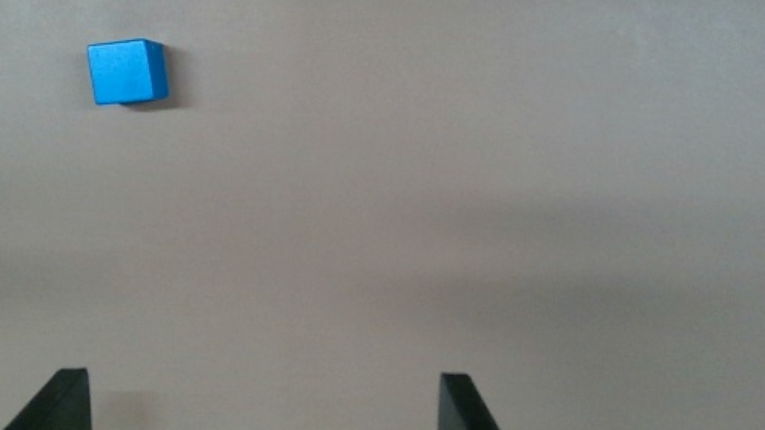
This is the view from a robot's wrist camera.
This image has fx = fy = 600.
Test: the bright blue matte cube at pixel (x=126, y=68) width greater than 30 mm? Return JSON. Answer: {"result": true}
